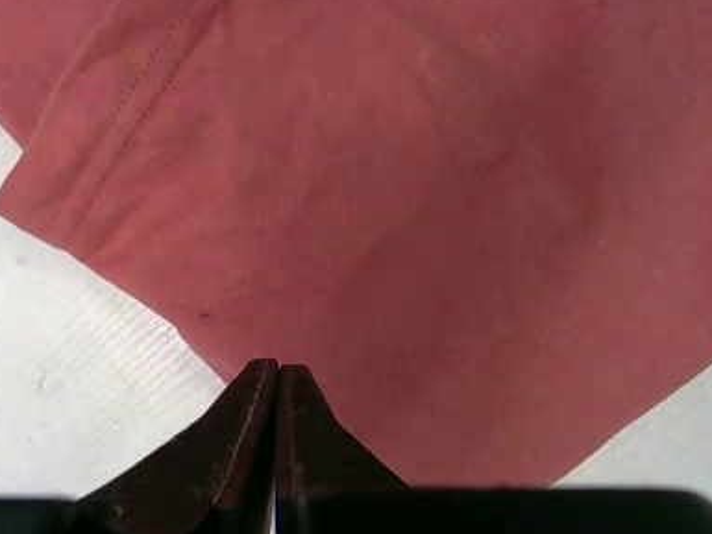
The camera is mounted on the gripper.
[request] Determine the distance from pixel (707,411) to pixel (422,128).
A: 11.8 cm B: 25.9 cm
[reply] A: 11.8 cm
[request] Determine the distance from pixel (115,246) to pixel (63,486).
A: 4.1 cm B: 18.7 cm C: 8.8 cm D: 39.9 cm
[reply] C: 8.8 cm
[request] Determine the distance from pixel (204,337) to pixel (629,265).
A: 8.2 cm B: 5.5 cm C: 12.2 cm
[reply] C: 12.2 cm
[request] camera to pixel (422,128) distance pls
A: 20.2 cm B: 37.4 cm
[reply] A: 20.2 cm
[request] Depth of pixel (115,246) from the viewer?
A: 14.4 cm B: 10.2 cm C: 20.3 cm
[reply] C: 20.3 cm
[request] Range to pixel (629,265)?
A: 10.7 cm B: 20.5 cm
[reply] B: 20.5 cm
